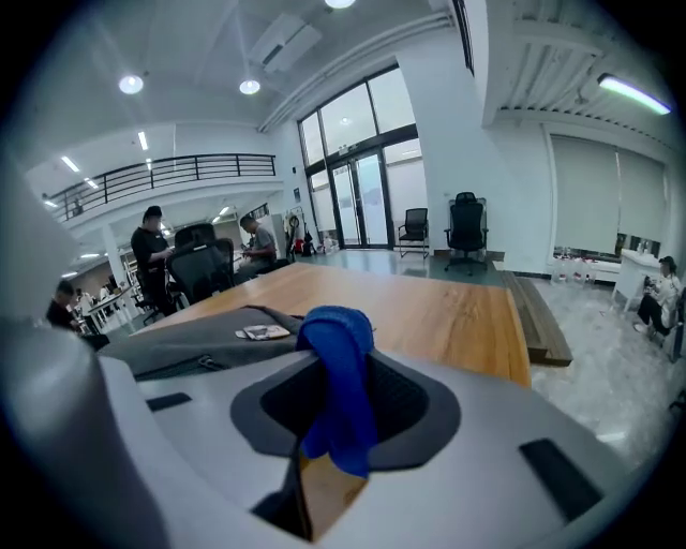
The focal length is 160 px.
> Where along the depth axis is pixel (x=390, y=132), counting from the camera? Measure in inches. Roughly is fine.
114 in.
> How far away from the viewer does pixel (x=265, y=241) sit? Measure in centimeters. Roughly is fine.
198 cm.
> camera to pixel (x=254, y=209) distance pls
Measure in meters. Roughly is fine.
6.78 m.
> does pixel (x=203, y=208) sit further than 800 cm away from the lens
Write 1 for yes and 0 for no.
0
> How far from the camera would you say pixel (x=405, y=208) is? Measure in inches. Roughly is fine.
134 in.
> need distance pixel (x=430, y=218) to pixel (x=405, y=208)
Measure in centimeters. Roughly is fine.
71 cm.
